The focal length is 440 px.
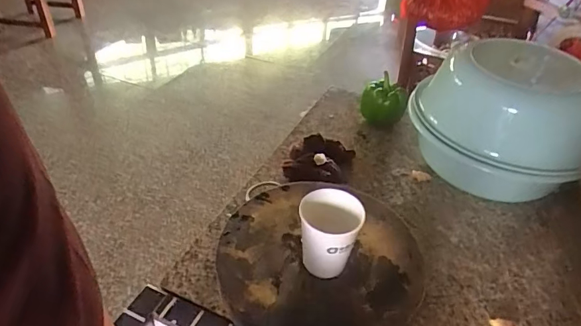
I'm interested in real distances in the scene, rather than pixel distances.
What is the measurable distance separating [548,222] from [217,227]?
1.716 feet

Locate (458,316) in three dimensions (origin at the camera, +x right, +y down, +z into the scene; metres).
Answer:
(0.213, 0.194, 0.556)

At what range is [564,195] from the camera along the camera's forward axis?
75.2 cm

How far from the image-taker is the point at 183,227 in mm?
1650

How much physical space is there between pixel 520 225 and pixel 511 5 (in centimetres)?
64.3

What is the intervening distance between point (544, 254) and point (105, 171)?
1.664 metres

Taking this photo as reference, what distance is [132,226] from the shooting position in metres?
1.661

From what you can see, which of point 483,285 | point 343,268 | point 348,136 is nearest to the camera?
point 343,268

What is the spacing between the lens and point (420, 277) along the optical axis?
55.3cm

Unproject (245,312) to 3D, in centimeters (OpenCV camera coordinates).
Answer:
(-5.0, 16.6, 48.8)

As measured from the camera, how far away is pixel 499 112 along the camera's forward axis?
66.5cm

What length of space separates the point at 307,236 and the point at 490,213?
0.366 meters

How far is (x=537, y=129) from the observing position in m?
0.663

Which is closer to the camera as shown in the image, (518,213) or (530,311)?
(530,311)

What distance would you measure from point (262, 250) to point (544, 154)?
471 mm

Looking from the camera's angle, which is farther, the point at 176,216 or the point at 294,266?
the point at 176,216

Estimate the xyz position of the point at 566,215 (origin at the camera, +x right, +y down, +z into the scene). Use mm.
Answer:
(452, 86, 721)

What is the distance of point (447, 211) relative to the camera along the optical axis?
69.6 centimetres

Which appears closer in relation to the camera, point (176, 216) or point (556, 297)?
point (556, 297)

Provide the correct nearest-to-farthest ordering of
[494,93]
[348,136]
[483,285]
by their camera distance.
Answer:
1. [483,285]
2. [494,93]
3. [348,136]

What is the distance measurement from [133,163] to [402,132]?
134.6cm

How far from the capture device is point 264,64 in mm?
2531

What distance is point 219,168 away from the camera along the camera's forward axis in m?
1.897
